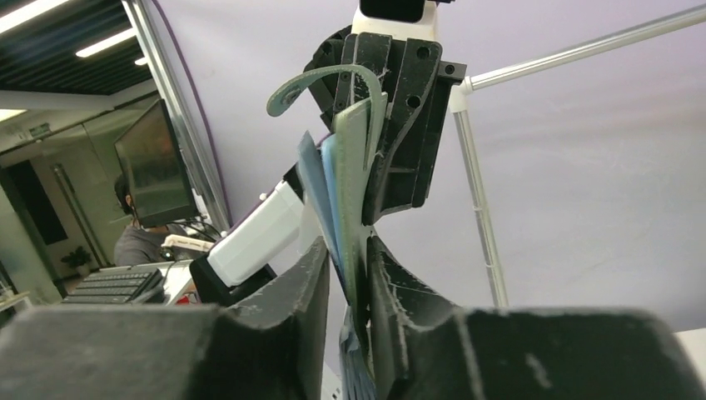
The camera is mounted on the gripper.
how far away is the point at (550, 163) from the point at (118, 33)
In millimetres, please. 3976 millimetres
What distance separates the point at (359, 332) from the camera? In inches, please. 4.8 inches
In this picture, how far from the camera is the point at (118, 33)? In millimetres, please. 3328 millimetres
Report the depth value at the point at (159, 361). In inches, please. 1.2 inches
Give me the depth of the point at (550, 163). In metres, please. 0.658 metres
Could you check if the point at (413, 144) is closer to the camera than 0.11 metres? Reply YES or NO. NO
